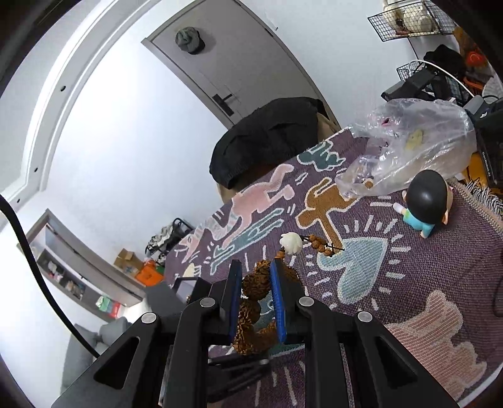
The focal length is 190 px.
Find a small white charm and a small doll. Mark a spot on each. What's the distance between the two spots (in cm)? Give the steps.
Small white charm: at (290, 241), depth: about 13.7 cm
Small doll: at (420, 213), depth: about 16.0 cm
Gap in the image plane: about 16.3 cm
Depth gap = 16.0 - 13.7 = 2.3 cm
Total distance = sqrt(gap in the image plane^2 + depth gap^2) = sqrt(16.3^2 + 2.3^2) = 16.5 cm
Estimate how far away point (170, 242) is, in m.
1.962
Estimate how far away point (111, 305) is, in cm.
259.5
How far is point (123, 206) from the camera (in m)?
1.853
